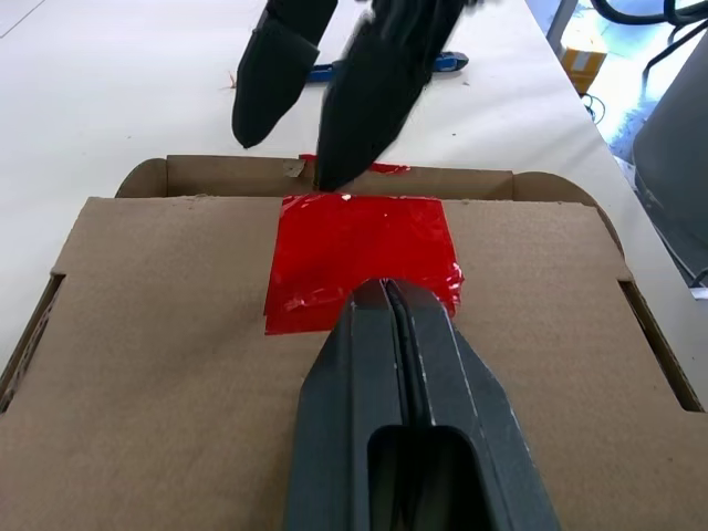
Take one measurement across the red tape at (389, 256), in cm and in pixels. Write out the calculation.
Real span ~ 4.8 cm
Opposite edges: (272, 265), (454, 252)
Apparent span = sqrt((454 - 272)**2 + (265 - 252)**2) = 182 px
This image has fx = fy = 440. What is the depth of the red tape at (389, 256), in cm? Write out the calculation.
Depth = focal length * real span / apparent span = 440 * 4.8 / 182 = 11.6 cm
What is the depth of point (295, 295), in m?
0.109
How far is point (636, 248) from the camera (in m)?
0.219
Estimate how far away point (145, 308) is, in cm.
10.5
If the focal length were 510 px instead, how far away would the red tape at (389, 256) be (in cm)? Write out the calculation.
Depth = focal length * real span / apparent span = 510 * 4.8 / 182 = 13.5 cm
